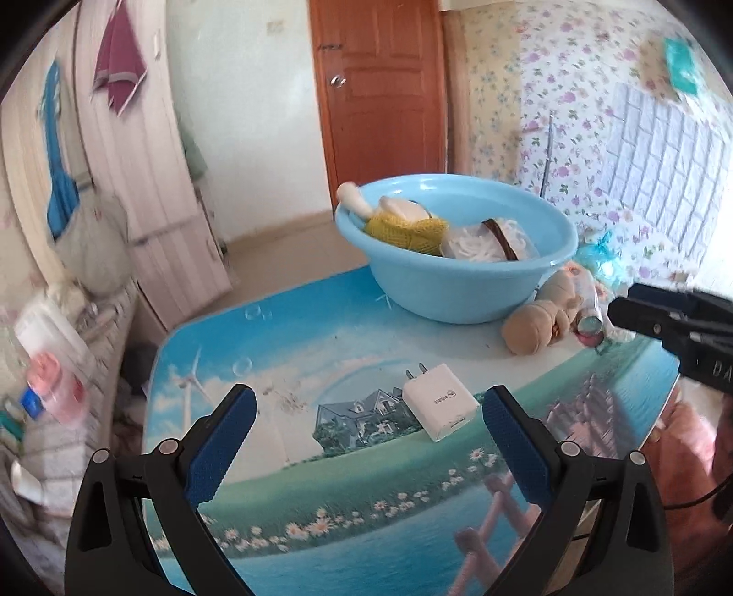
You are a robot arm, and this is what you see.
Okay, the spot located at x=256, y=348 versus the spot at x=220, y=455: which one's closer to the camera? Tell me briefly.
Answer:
Going with the spot at x=220, y=455.
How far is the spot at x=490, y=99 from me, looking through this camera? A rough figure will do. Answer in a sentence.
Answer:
Its depth is about 1.27 metres.
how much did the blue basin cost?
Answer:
there's no way to tell its price from the photo.
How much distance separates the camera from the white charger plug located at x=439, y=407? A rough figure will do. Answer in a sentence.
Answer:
I'd say 0.18 metres.
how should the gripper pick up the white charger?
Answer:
grip it gently by the sides of its body and keep clear of the metal prongs.
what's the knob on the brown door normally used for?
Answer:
it's for opening and closing the door.
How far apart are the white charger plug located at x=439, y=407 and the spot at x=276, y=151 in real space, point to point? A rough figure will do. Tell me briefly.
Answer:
Best guess: 1.59 metres.
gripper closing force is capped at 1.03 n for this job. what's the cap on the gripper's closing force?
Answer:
1.03 n
